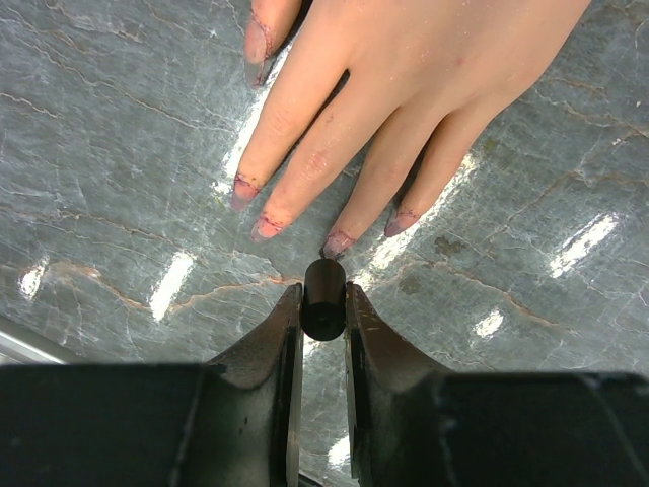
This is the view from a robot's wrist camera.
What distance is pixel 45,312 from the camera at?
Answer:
That's 22.1 cm.
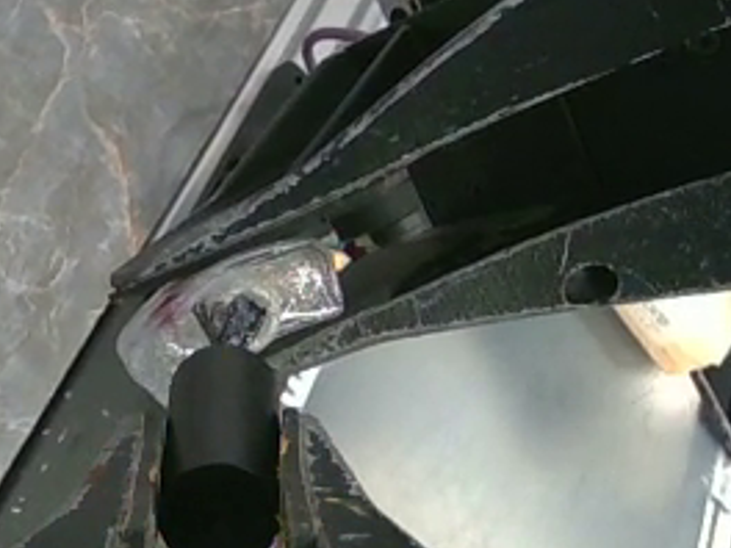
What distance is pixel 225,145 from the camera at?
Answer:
That's 64.2 cm.
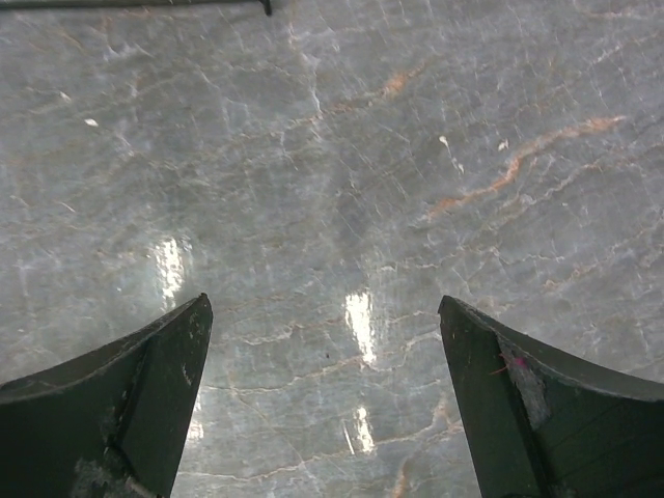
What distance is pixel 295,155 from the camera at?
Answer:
That's 30.9 cm.
